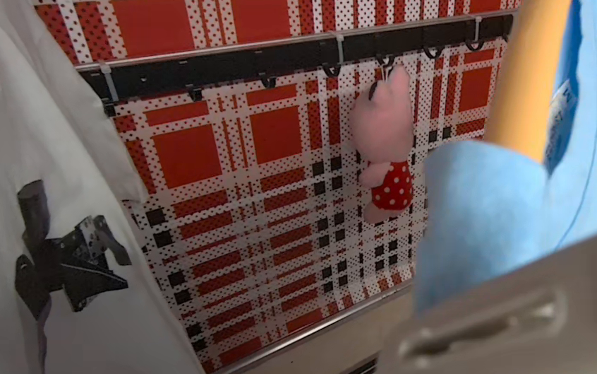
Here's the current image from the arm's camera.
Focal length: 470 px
Which one is more distant from the lens: pixel [191, 361] or pixel [325, 28]? Use a full sentence.
Of pixel [191, 361] and pixel [325, 28], the one with the larger depth is pixel [325, 28].
Please tell me whether pixel [86, 34] or pixel [252, 346] is farther from the camera. Use a full sentence.
Between pixel [86, 34] and pixel [252, 346], the object deeper in the scene is pixel [252, 346].
Does pixel [63, 265] appear deeper in the image than pixel [250, 334]? Write 1 for yes and 0 for no.
0
Range to pixel [216, 283]? Use a full sentence.
From where the picture was taken, pixel [216, 283] is about 795 millimeters away.
Estimate how far pixel [63, 265] lies from pixel [252, 346] in the physical scene. Use a full sentence.
A straight line from pixel [252, 346] to pixel [63, 265] would be 505 millimeters long.
